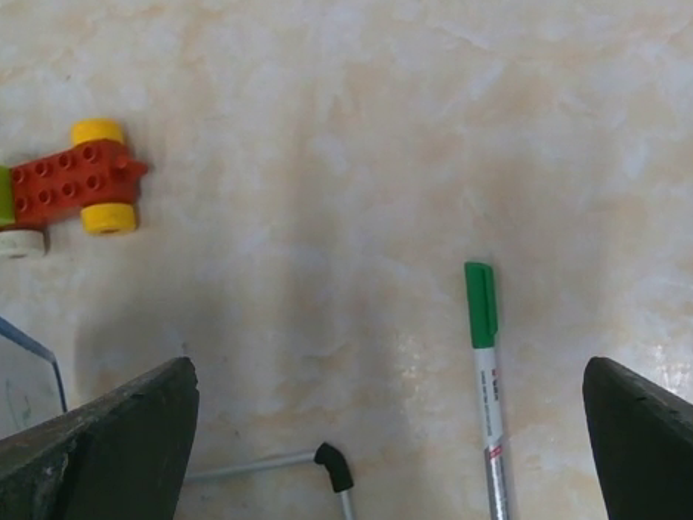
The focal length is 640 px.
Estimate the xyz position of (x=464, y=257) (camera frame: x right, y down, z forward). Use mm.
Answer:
(59, -1, 314)

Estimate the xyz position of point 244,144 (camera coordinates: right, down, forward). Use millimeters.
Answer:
(-55, -63, 360)

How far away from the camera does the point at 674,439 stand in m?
0.091

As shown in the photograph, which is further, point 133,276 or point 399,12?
point 133,276

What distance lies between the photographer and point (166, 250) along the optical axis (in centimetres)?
37.2

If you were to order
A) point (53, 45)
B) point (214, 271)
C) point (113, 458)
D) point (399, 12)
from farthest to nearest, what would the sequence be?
point (53, 45) → point (214, 271) → point (399, 12) → point (113, 458)

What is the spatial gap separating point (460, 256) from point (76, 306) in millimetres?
229

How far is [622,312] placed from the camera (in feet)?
0.938

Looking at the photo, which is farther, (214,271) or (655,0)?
(214,271)

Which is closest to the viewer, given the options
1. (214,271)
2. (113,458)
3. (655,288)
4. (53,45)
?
(113,458)

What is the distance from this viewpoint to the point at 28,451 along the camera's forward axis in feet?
0.294

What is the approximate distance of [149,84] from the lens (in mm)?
384

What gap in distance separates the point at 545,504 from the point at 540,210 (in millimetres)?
140

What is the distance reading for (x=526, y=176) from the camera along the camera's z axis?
0.306m

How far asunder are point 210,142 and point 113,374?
0.144 metres

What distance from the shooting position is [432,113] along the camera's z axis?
32.5 cm

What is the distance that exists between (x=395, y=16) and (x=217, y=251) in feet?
0.516

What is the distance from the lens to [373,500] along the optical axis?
1.050ft

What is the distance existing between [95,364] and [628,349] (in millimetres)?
293

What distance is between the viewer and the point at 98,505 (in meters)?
0.099

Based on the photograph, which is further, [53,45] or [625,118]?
[53,45]

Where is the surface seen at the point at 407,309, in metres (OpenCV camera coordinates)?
(0.031, 0.025, 0.321)

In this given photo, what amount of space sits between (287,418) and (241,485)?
0.148 feet
